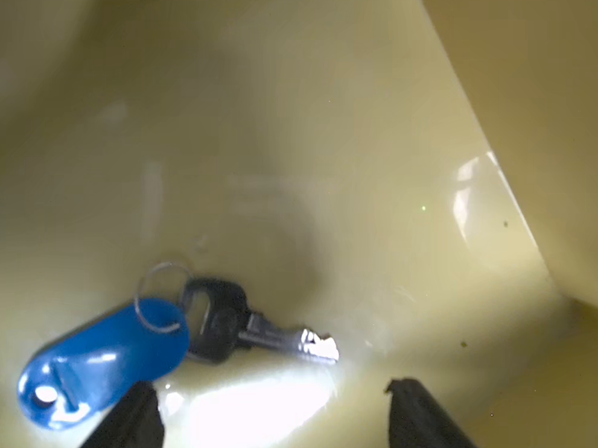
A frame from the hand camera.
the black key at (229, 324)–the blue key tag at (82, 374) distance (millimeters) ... 43
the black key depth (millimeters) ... 121
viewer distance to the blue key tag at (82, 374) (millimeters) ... 113
